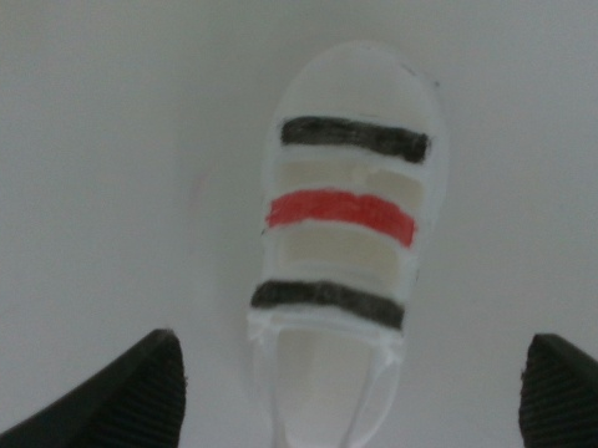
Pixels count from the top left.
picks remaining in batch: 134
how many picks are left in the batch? There are 134 picks left in the batch.
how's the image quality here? Dim and a bit blurry.
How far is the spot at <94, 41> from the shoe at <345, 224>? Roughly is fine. Around 0.11 m.
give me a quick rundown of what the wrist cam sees A white, slipper- or sandal-shaped object with two black stripes and a red one between them lies on a plain pale surface. Two dark gripper fingertips show at the lower left and lower right edges.
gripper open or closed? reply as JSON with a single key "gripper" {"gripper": "open"}
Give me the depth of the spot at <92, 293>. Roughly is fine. Around 0.21 m.
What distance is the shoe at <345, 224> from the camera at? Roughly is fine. Around 0.15 m.
